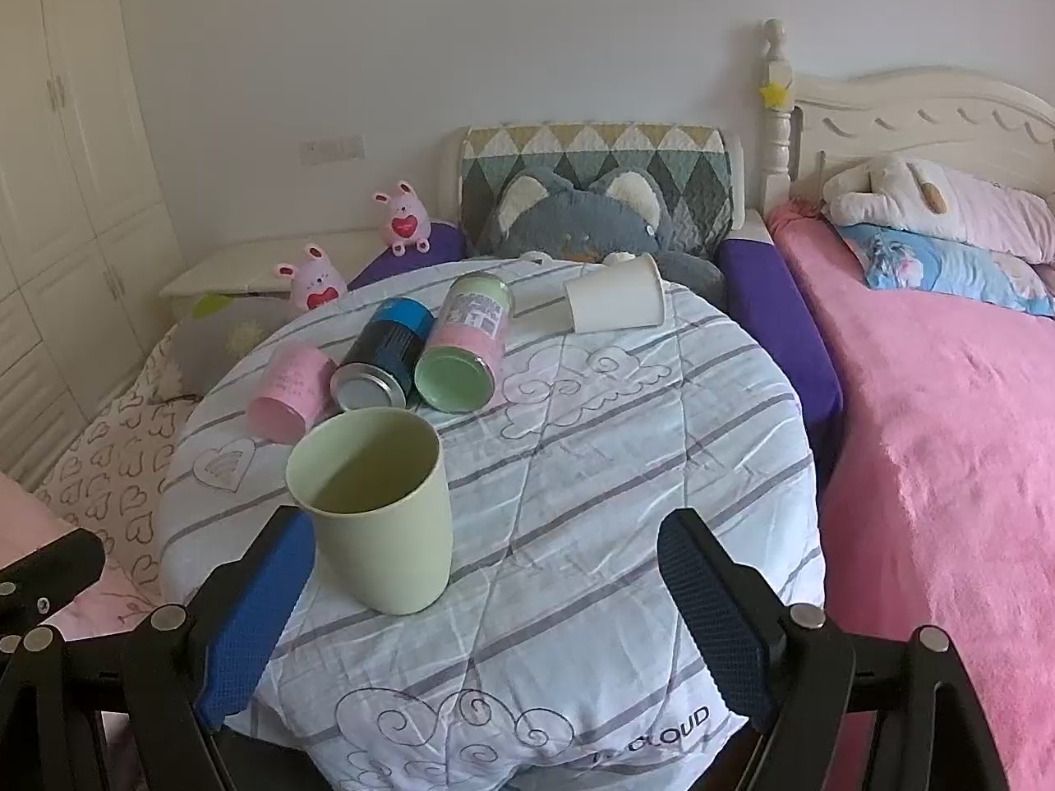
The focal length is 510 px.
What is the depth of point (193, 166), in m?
1.650
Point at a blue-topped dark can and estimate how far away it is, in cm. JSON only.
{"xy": [376, 376], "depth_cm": 38.4}
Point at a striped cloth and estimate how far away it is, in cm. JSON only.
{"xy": [555, 699], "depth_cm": 21.7}
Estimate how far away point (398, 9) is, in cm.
113.9
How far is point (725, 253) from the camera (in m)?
0.956
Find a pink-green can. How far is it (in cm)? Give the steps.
Location: (458, 369)
Edges: (431, 333), (503, 351)
Apparent size = sqrt((503 - 431)^2 + (351 - 333)^2) = 74 px
True size ≈ 5.9 cm
Depth = focal length * true size / apparent size = 510 * 5.9 / 74 = 40.7 cm
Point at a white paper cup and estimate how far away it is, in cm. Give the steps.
Location: (618, 295)
Edges: (570, 307), (661, 287)
Apparent size = sqrt((661 - 570)^2 + (307 - 287)^2) = 93 px
True size ≈ 8.7 cm
Depth = focal length * true size / apparent size = 510 * 8.7 / 93 = 47.7 cm
